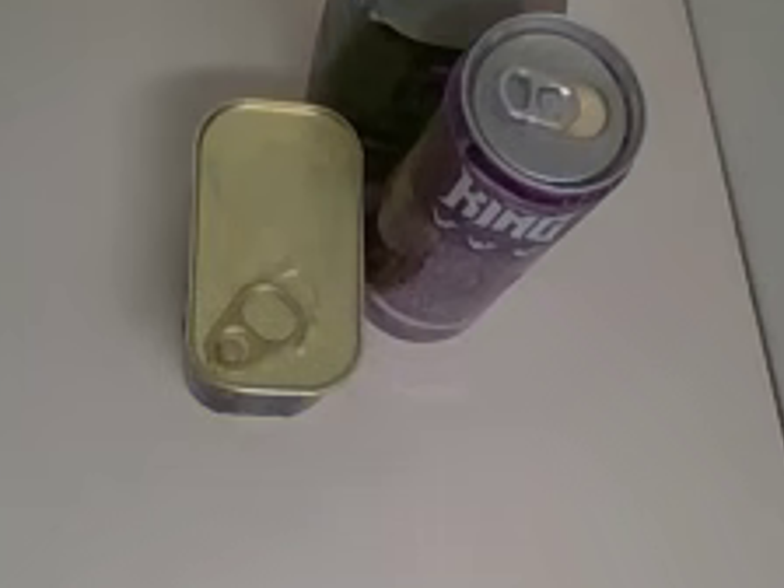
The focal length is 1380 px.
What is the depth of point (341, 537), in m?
0.472
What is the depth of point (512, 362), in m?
0.515
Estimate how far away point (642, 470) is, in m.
0.517
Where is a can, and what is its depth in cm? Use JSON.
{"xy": [530, 141], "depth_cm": 37.6}
